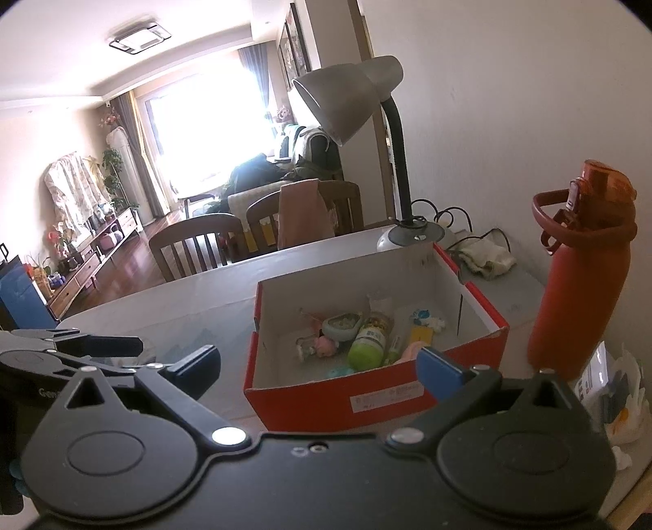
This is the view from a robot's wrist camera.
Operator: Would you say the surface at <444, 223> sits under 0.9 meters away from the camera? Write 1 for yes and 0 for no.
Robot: 1
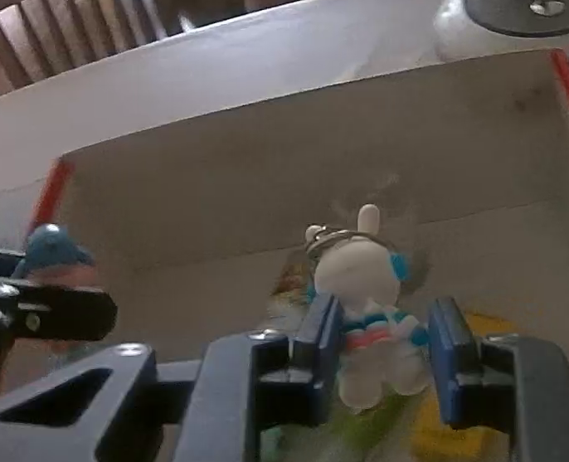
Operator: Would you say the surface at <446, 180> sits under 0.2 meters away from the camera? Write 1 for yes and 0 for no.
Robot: 0
